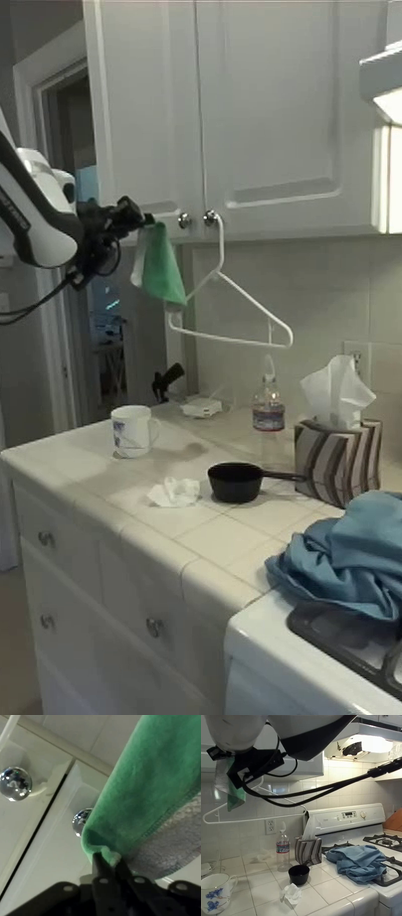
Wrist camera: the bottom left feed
Would you mind estimating how wide the round cabinet knob at pixel (x=15, y=783) is?
=> Probably around 3 cm.
Tell me the distance from the viewpoint to the round cabinet knob at pixel (x=15, y=783).
=> Approximately 23 cm.
